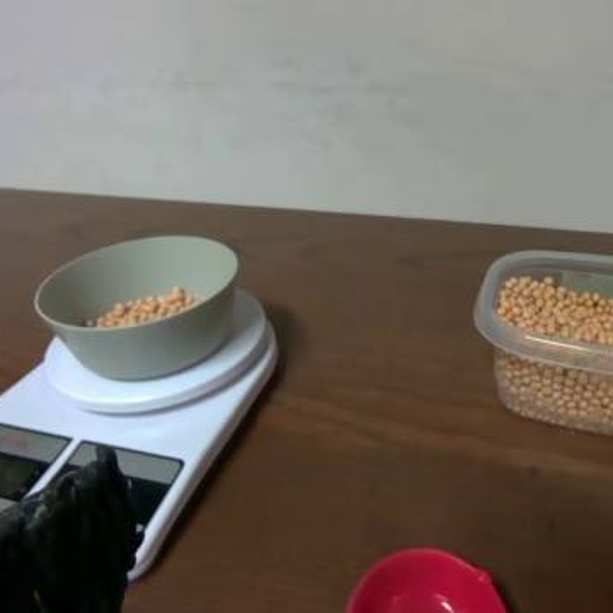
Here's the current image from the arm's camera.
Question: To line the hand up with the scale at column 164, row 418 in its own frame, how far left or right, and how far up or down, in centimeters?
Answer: 13.5cm to the left, then 12.5cm down

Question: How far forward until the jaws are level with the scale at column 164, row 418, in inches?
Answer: 7.7in

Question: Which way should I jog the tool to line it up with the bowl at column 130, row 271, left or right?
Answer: left

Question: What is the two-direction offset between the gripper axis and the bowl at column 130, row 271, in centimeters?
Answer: 18.8cm to the left, then 7.0cm down

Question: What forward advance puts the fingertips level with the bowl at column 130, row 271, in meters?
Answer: 0.292m

